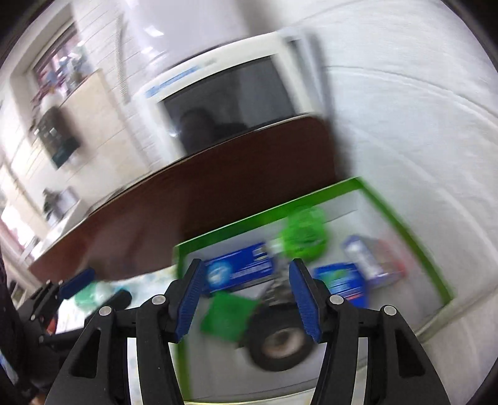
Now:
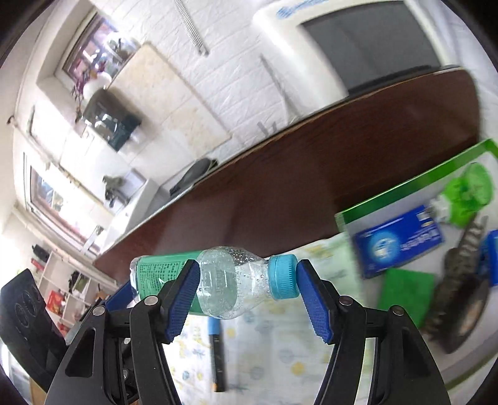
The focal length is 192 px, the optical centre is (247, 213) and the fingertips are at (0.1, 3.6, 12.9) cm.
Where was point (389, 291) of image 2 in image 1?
[214, 309]
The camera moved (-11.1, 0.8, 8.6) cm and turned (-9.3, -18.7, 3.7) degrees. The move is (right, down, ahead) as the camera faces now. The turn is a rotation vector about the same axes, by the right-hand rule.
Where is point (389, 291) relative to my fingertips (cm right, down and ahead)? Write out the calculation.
Same point in image 1: (214, 309)
Lens distortion: too large to triangulate
Depth by eye ≈ 15.5 cm
Right of the camera ≈ 15.6 cm
Down from the camera ≈ 8.6 cm
From the fingertips = (right, down, depth) − fingertips = (15.6, 8.6, 15.5) − (0.1, 3.6, 12.9) = (15.5, 5.0, 2.6) cm
Between the fingers? no
